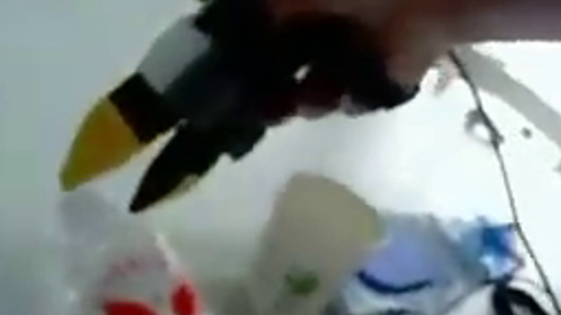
Need depth of the pale paper cup from the camera. Answer in cm.
=> 24.6
Quick check: width of the pale paper cup (cm)?
=> 5.6
What is the maximum extent of the pale paper cup (cm)?
=> 9.7
